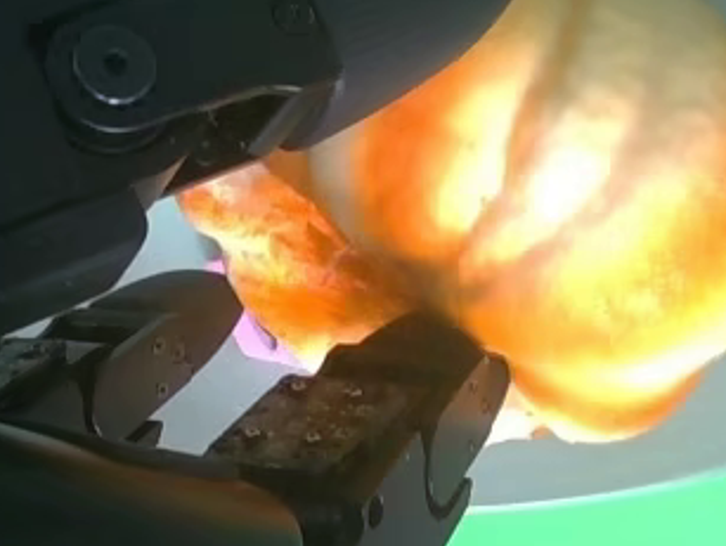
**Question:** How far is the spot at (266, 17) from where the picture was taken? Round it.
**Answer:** Approx. 8 cm.

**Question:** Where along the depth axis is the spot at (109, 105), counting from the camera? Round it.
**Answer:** Approx. 7 cm.

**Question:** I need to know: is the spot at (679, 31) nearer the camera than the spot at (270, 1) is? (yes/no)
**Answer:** No.

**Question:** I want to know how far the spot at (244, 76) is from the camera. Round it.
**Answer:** Approx. 8 cm.

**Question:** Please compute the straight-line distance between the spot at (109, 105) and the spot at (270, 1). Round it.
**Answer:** Approx. 2 cm.

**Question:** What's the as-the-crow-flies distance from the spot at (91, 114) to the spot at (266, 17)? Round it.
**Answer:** Approx. 2 cm.

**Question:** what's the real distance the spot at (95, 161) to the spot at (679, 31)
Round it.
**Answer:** Approx. 8 cm.

